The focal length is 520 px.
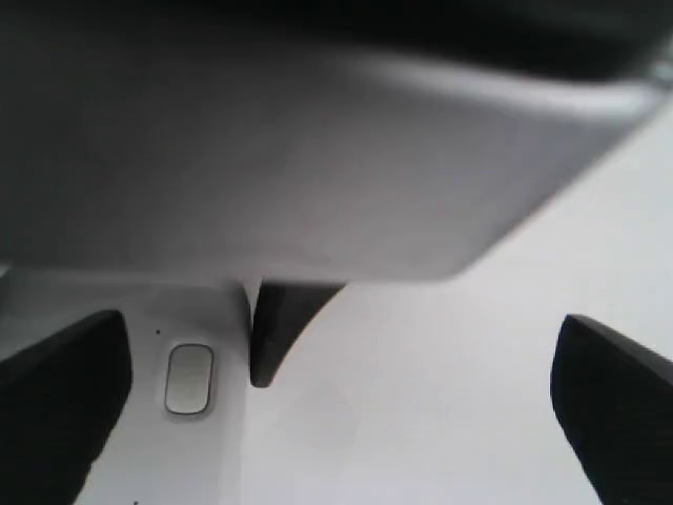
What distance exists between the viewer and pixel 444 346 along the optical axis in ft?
0.62

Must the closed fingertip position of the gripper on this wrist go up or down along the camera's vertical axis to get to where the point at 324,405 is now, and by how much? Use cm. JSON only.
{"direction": "down", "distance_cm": 2.5}

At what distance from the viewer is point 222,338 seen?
150 mm

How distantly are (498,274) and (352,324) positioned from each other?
0.203ft

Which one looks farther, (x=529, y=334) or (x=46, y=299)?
(x=529, y=334)

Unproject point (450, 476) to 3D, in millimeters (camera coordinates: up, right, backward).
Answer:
(-83, 39, -176)

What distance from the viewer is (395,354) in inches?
7.27

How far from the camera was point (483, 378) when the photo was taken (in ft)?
0.62

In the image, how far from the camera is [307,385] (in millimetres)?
176

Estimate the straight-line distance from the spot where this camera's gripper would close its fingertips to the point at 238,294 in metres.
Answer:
0.05

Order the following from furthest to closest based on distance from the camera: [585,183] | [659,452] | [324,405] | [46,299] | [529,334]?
[585,183] → [529,334] → [324,405] → [46,299] → [659,452]

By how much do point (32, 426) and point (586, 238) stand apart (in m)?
0.20

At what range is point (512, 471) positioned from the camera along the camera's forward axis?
0.18m

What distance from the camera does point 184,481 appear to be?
13.6 centimetres

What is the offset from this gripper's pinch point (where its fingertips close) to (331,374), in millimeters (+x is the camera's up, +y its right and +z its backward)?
(-16, -3, -58)

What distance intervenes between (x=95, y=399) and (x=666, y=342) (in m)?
0.21

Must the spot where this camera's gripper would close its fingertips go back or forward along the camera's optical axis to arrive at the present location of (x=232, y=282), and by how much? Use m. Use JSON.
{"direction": "forward", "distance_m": 0.037}

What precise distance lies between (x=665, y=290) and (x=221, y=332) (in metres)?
0.18

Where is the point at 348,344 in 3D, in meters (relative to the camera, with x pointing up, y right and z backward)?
(-0.040, 0.005, -0.182)

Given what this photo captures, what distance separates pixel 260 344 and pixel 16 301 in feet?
0.22

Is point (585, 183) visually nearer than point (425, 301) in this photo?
No

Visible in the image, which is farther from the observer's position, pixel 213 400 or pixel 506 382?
pixel 506 382

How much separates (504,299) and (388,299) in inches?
1.81

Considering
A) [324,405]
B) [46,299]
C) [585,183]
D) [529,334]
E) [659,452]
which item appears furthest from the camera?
[585,183]

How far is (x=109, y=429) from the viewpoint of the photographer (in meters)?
0.11

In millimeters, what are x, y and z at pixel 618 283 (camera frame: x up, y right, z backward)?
(-22, 114, -211)

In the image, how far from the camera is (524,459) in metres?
0.18
